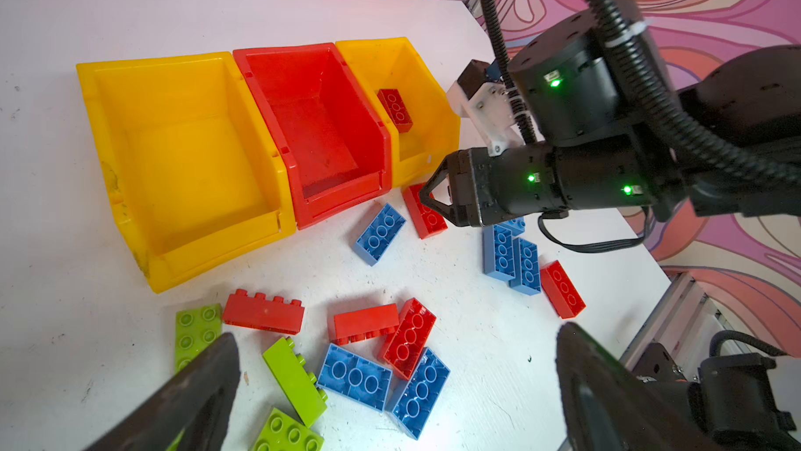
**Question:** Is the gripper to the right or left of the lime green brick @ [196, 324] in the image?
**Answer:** Right

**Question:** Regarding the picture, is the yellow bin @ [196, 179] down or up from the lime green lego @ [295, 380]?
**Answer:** Up

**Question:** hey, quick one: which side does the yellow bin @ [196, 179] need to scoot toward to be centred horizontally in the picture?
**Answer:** Right

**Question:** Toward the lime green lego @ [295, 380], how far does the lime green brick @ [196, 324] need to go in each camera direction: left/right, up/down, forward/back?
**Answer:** 0.083 meters right; 0.041 meters down; 0.003 meters back

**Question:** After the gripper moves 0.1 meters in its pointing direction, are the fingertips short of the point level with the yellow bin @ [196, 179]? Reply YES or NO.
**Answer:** YES

